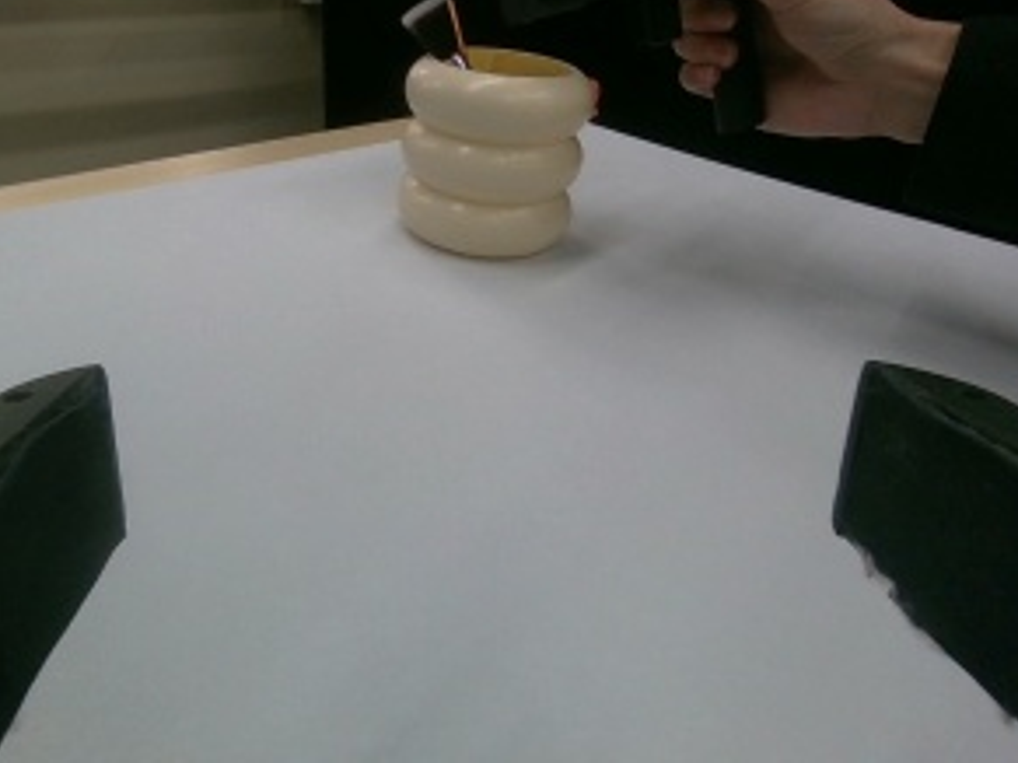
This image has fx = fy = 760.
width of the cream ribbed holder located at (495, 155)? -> 9.7 centimetres.
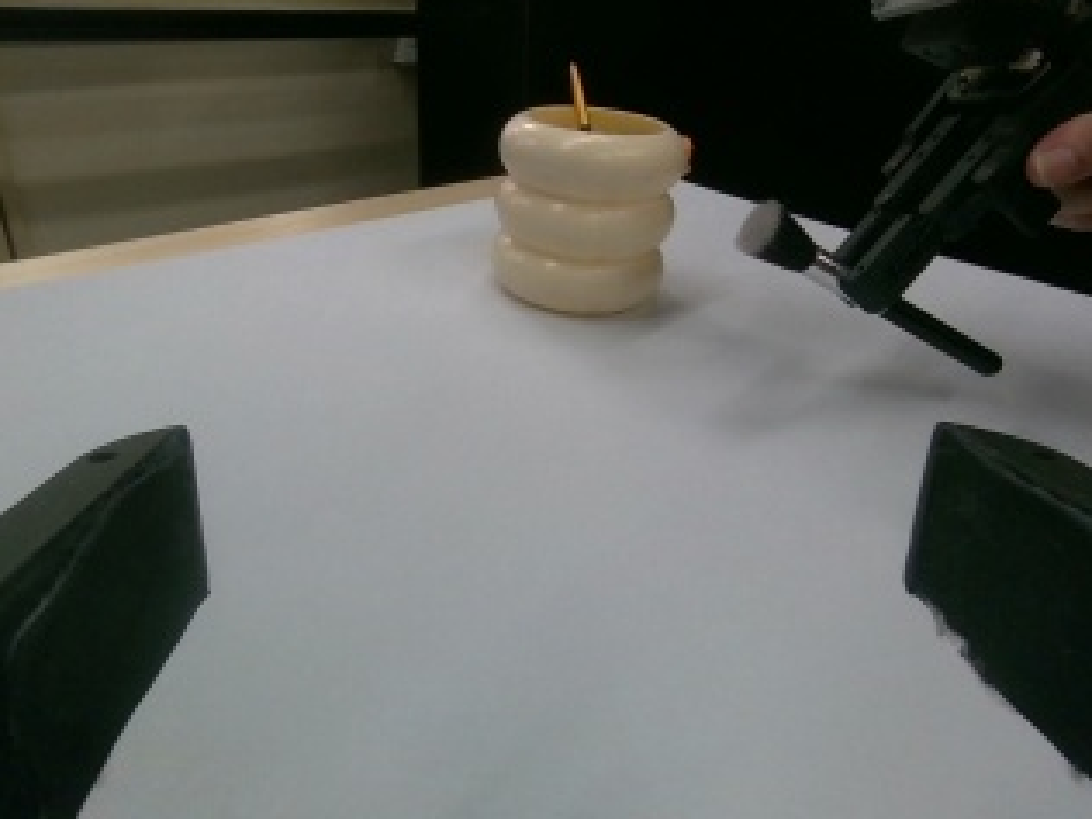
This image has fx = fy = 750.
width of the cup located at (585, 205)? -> 9.9 centimetres.
